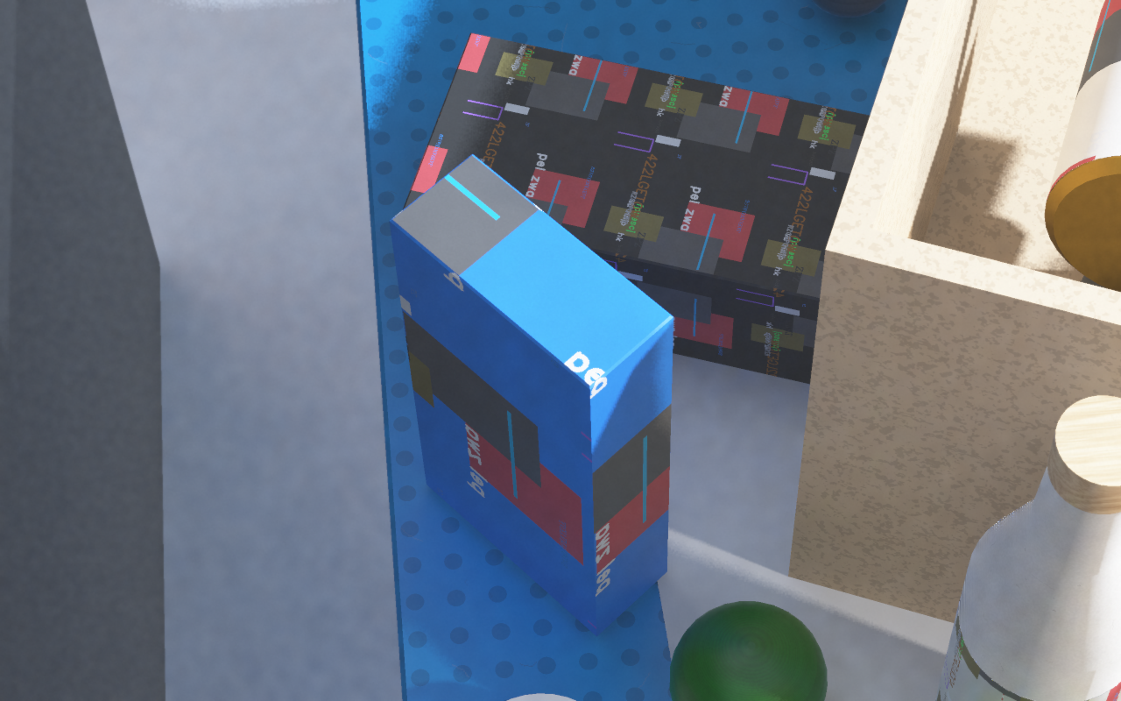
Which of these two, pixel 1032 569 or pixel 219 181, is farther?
pixel 219 181

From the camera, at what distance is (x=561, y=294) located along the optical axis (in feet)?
2.687

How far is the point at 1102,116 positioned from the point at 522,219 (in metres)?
0.216

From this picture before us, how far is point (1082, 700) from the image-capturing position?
2.656 feet

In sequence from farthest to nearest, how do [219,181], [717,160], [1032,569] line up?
[219,181], [717,160], [1032,569]

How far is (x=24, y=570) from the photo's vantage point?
4.022 ft

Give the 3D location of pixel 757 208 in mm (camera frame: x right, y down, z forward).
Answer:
(76, -55, 980)

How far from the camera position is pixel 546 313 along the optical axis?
815 mm

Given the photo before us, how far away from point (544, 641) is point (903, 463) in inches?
6.55

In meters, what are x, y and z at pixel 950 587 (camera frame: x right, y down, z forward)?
(0.143, 0.087, 0.930)

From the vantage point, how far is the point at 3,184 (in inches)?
49.71

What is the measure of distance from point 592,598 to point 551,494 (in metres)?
0.057

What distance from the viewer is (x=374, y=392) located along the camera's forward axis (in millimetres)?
1796

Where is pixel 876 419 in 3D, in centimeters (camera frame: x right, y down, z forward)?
(10.6, 2.3, 85.0)

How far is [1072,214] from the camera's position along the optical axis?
89.9cm

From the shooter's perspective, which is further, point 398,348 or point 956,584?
point 398,348

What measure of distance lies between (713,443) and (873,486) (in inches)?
4.71

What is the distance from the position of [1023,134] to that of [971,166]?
2.8cm

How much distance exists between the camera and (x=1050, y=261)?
3.393ft

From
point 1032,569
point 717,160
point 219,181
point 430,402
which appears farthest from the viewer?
point 219,181

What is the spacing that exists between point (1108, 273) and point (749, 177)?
14.9 centimetres

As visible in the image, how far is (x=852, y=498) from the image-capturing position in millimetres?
899
